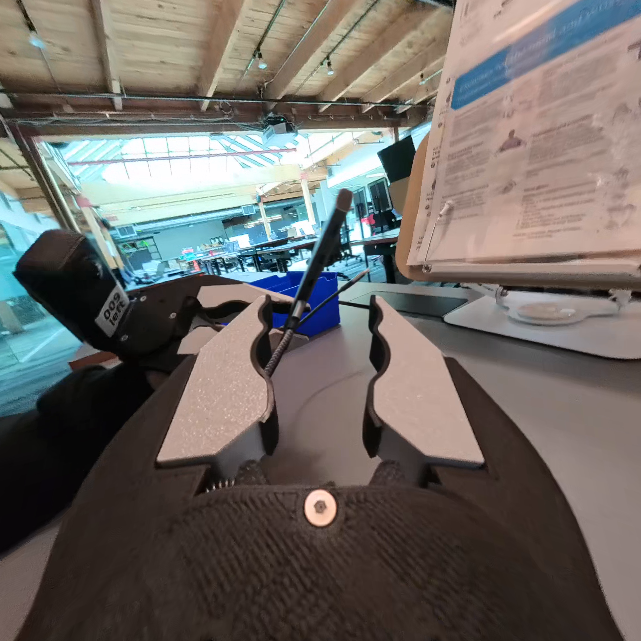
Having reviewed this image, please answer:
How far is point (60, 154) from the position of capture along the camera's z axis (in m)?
4.28

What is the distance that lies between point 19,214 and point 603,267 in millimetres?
7484

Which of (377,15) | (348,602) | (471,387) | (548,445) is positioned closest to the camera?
(348,602)

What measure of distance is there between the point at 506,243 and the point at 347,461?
0.925ft

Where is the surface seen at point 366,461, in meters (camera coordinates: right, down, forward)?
(0.038, 0.116, 0.222)

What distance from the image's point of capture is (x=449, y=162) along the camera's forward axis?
0.37 meters

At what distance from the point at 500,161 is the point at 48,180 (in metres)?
5.56

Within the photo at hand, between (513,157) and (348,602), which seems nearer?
(348,602)

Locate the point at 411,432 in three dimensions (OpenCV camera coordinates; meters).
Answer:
(0.023, 0.028, 0.067)

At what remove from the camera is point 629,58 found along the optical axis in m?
0.24

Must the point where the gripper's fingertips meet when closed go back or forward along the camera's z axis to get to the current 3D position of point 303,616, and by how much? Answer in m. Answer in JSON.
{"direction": "back", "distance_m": 0.114}

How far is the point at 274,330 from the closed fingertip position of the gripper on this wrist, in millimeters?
62

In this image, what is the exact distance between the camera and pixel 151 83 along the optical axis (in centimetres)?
400.6

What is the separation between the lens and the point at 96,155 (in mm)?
4730

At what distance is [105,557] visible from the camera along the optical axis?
0.153ft

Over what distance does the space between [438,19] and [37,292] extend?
637.6cm

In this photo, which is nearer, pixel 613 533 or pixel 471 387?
pixel 471 387

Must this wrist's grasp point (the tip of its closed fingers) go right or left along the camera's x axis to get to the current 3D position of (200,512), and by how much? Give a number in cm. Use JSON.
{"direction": "left", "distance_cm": 2.2}

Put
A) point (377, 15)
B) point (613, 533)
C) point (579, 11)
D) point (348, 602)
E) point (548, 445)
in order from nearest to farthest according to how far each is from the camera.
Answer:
1. point (348, 602)
2. point (613, 533)
3. point (548, 445)
4. point (579, 11)
5. point (377, 15)

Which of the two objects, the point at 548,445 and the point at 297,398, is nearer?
the point at 548,445

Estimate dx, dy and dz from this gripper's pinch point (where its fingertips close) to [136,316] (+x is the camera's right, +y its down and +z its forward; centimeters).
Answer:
(-16.0, 1.1, 8.1)

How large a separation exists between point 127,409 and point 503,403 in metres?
0.35

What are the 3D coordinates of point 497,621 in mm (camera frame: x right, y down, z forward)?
(25, 42, 38)

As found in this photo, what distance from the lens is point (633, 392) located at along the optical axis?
9.01 inches

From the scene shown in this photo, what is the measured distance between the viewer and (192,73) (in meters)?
4.02

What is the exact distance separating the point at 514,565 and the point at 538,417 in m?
0.24

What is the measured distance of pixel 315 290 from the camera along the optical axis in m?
0.48
